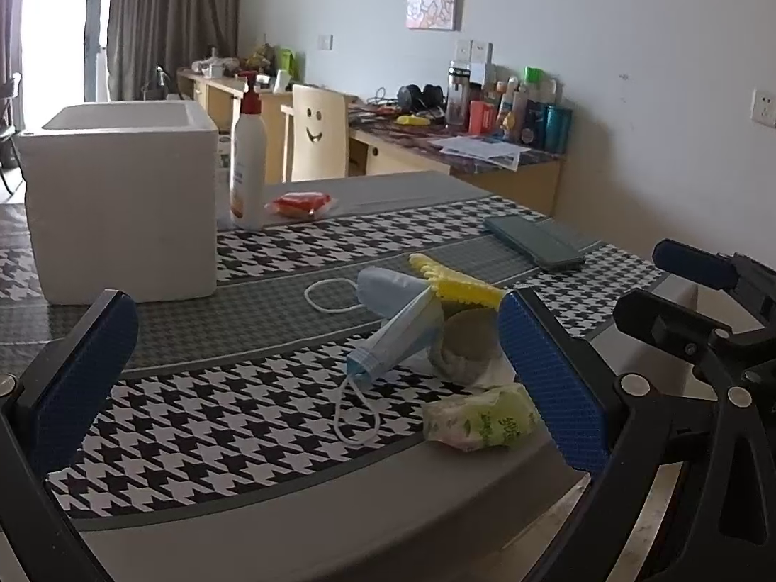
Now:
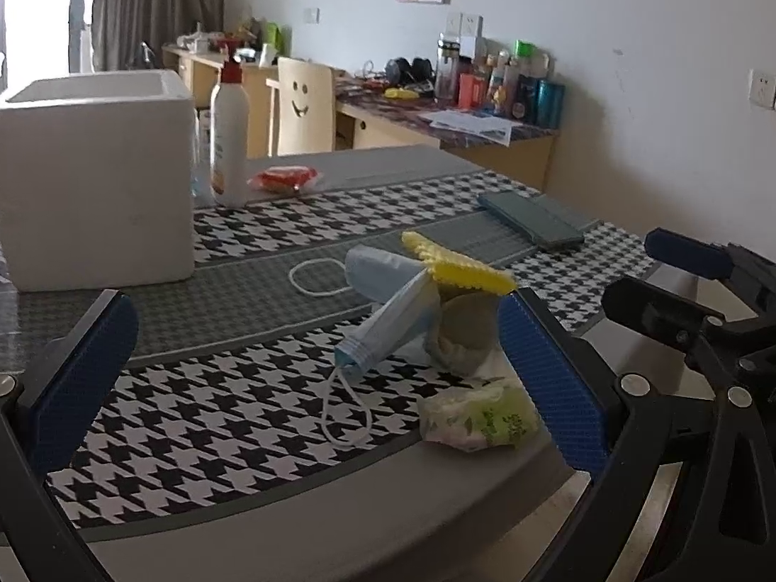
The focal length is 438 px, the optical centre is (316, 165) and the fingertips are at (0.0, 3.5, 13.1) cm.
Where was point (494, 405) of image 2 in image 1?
[491, 409]
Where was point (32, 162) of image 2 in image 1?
[64, 186]
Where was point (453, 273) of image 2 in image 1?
[455, 290]
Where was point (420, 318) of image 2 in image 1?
[425, 332]
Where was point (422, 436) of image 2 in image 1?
[425, 436]
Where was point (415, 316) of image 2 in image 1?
[420, 330]
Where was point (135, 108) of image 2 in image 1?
[162, 138]
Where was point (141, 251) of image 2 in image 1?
[167, 270]
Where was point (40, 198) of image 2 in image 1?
[73, 218]
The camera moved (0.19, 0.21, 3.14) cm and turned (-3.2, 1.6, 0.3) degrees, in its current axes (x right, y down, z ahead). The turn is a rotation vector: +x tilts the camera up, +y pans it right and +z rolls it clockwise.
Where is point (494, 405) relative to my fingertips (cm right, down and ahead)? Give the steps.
Same point in image 1: (491, 409)
Lens distortion: too large to triangulate
Depth by eye ≈ 20.6 cm
Right of the camera ≈ 10.1 cm
Down from the camera ≈ 13.6 cm
From the fingertips = (right, down, depth) − fingertips = (10.1, 13.6, 20.6) − (0.0, 3.5, 13.1) = (10.1, 10.1, 7.5) cm
Is that point where the fingertips would close? no
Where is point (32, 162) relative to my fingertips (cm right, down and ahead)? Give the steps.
Same point in image 1: (64, 186)
Lens distortion: too large to triangulate
Depth by eye ≈ 27.6 cm
Right of the camera ≈ -21.1 cm
Down from the camera ≈ -0.2 cm
From the fingertips = (right, down, depth) − fingertips = (-21.1, -0.2, 27.6) − (0.0, 3.5, 13.1) = (-21.1, -3.7, 14.5) cm
Is that point where the fingertips would close? no
